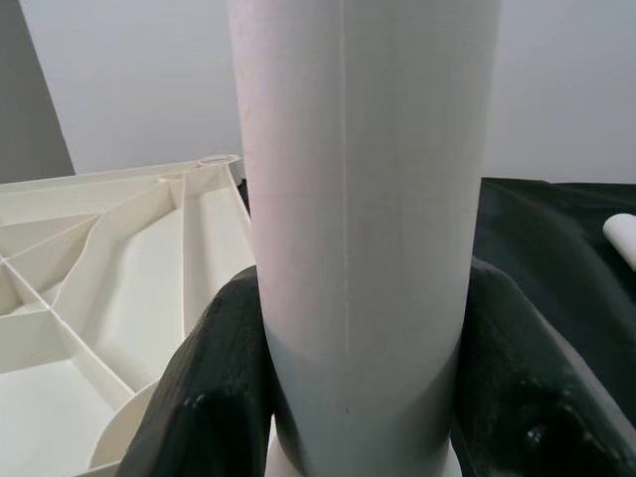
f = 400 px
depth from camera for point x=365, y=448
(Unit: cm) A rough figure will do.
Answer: 7 centimeters
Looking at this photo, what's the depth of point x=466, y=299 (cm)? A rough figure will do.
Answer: 7 centimeters
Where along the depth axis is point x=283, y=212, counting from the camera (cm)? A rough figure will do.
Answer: 6 centimeters
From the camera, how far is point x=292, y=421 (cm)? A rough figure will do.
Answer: 7 centimeters
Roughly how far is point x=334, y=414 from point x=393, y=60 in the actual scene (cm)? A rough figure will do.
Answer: 5 centimeters
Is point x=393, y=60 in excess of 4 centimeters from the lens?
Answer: yes
